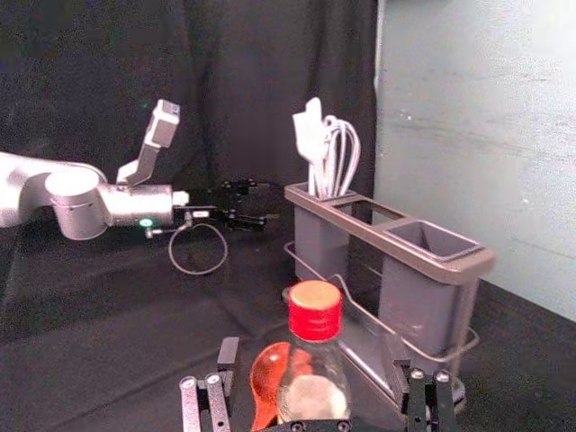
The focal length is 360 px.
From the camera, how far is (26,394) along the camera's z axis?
1.149 ft

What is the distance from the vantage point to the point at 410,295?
291mm

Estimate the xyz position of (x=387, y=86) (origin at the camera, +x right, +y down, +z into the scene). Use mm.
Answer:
(273, -355, 963)

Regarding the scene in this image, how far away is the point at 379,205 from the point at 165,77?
26.51 inches

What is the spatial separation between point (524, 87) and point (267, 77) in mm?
581

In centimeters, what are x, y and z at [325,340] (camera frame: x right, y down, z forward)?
(2.1, 7.0, 19.9)

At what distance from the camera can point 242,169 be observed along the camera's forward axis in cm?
99.2

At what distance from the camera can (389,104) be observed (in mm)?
973

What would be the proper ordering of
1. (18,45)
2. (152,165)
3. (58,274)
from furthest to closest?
(18,45), (58,274), (152,165)

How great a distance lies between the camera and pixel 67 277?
0.549 m

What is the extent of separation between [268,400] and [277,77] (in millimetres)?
818

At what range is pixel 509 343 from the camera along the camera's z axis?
0.403 metres

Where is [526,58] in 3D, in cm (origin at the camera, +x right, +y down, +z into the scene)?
(45.9, -30.6, 67.5)

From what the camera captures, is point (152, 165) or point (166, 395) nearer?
point (166, 395)

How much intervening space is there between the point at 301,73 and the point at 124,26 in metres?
0.435

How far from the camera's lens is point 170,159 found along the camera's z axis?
0.895 m

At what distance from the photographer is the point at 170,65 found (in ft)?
2.696

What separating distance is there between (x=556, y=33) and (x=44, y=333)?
932 millimetres

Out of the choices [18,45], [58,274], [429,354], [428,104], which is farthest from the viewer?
[428,104]

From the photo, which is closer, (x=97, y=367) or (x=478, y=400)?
(x=478, y=400)

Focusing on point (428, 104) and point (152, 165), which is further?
point (428, 104)

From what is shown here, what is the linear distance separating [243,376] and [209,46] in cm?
76.2

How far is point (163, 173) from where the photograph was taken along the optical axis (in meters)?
0.902
